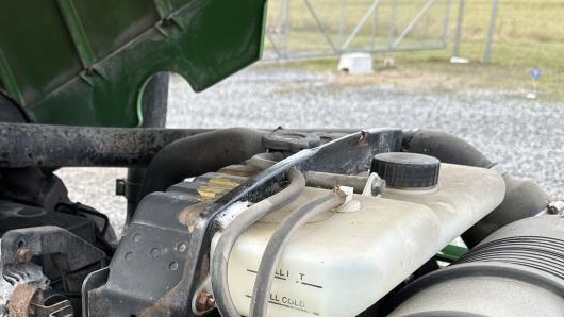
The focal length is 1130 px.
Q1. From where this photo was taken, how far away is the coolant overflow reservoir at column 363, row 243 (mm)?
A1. 1150 mm

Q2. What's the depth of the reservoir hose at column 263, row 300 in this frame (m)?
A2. 1.11 m

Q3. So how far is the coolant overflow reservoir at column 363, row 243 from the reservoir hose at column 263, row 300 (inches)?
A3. 5 in

